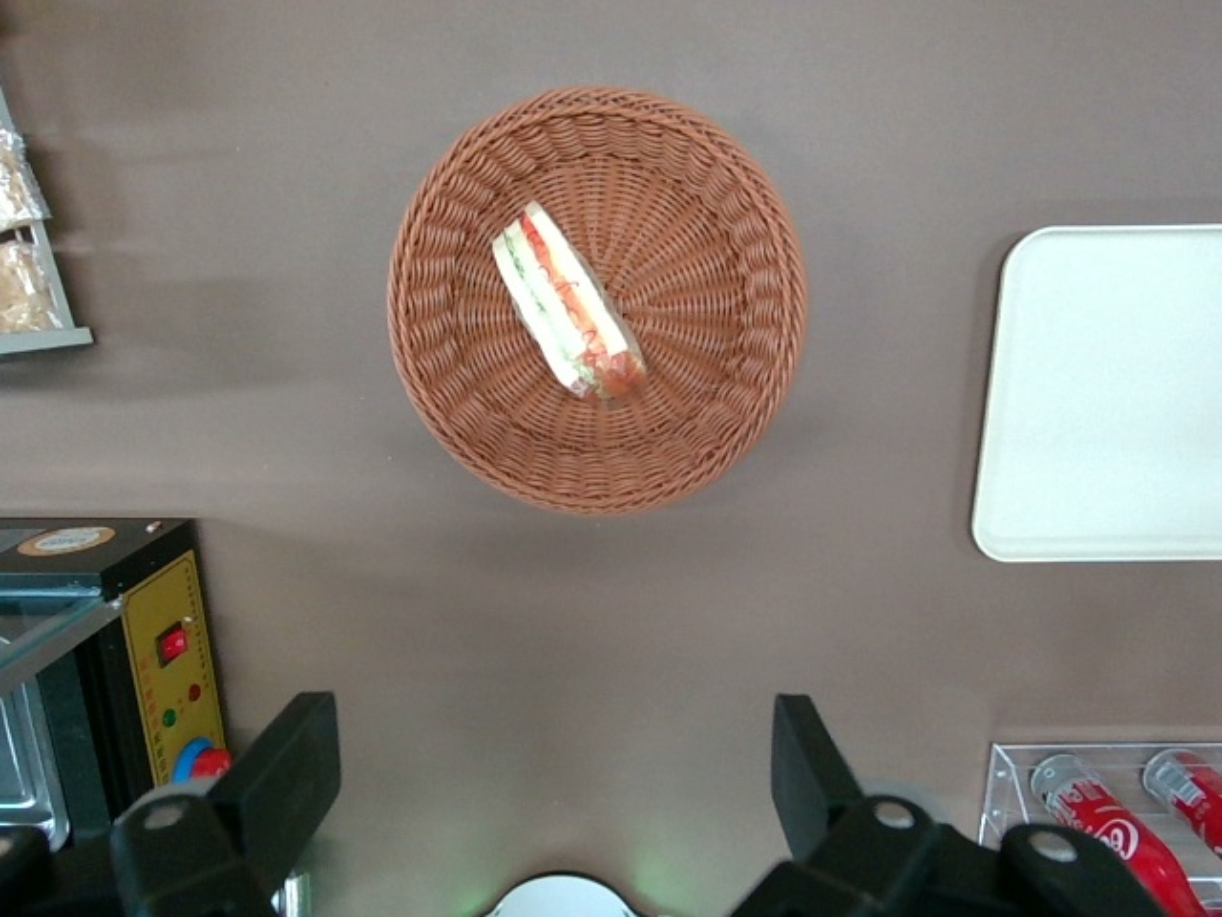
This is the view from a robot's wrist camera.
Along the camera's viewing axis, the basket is 55.5 cm out.
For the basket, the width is 29.1 cm.
